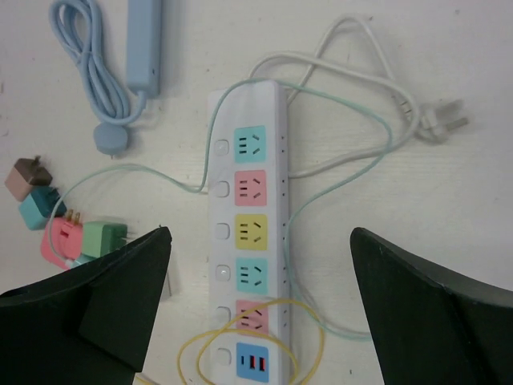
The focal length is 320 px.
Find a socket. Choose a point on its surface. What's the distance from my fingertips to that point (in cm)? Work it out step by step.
Where the fingertips would meet: pixel (259, 235), depth ≈ 14.9 cm
Socket: pixel (250, 188), depth ≈ 30.3 cm
Ahead = object depth - fingertip depth = 30.3 - 14.9 = 15.4 cm
Right of the fingertips ≈ -1.1 cm
Down from the fingertips ≈ -2.6 cm
Straight-line distance = √(ahead² + right² + down²) = √(15.4² + (-1.1)² + (-2.6)²) = 15.7 cm
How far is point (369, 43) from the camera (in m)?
0.309
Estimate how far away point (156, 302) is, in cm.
13.2
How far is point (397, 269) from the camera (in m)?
0.098
